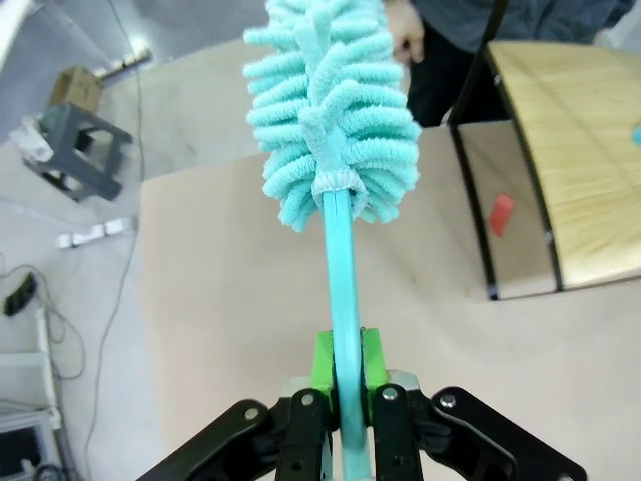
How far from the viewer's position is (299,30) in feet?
0.394

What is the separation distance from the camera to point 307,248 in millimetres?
395

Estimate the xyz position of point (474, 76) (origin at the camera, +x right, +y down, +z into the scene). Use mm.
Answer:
(140, -159, 294)

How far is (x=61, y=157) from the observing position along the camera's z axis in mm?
1109

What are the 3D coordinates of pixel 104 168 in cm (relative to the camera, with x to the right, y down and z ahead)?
(-97.0, -34.5, 138.1)

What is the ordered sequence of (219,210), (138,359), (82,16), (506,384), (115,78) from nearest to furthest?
(506,384) → (219,210) → (138,359) → (115,78) → (82,16)

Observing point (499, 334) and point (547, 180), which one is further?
point (499, 334)

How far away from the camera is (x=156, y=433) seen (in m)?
1.218

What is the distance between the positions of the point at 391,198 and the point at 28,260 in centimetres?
207.2

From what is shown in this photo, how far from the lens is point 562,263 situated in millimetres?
206

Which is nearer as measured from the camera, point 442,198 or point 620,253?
point 620,253

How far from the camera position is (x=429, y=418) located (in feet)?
0.313

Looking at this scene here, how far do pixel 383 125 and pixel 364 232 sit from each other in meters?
0.266

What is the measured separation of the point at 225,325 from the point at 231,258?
0.250 ft

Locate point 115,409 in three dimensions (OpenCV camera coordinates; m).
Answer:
(-0.886, 0.690, 1.259)

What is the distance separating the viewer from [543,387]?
33.6 cm

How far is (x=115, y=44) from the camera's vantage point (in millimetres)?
1666

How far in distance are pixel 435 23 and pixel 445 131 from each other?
20.4 centimetres

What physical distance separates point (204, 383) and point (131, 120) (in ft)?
5.240

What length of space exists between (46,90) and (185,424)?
2.287 m

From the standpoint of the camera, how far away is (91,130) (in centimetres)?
140.0

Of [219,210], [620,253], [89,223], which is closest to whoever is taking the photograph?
[620,253]

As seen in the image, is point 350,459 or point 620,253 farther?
point 620,253
